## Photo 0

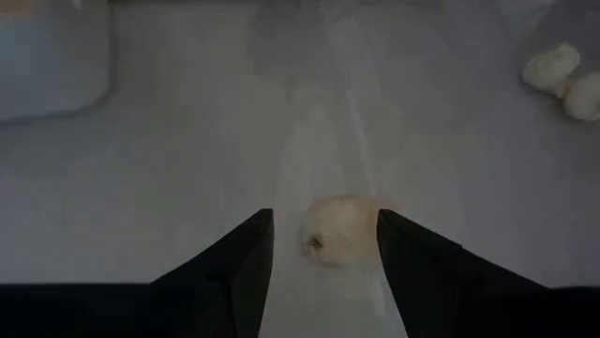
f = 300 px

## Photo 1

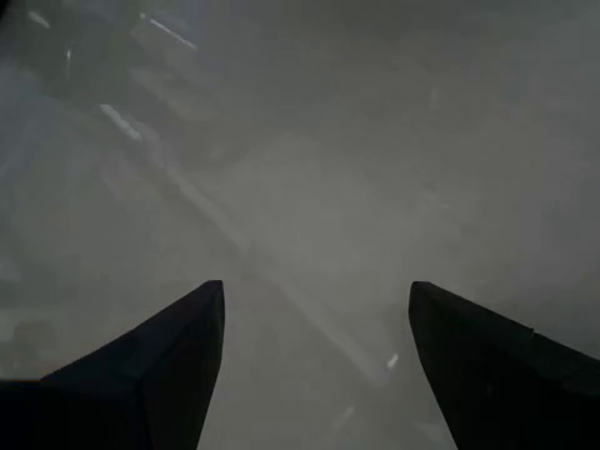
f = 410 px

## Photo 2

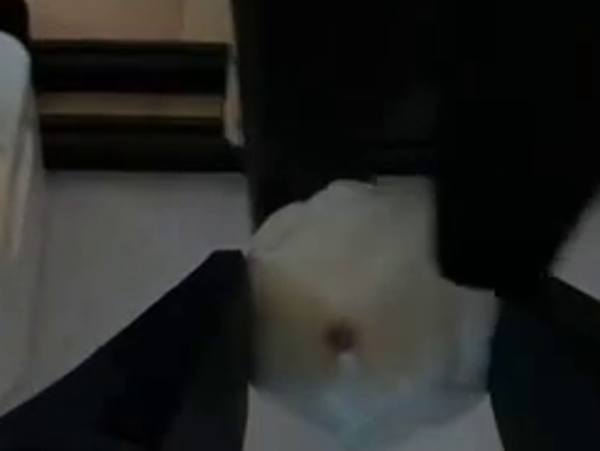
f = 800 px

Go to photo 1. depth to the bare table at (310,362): 0.174m
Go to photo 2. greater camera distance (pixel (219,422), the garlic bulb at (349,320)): the garlic bulb at (349,320)
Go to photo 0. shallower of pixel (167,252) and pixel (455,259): pixel (455,259)
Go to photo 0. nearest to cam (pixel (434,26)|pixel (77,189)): pixel (77,189)
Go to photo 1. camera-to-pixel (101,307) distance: 0.248m
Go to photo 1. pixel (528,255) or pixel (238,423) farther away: pixel (238,423)
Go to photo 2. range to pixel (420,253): 0.101m
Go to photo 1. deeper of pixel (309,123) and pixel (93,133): pixel (93,133)
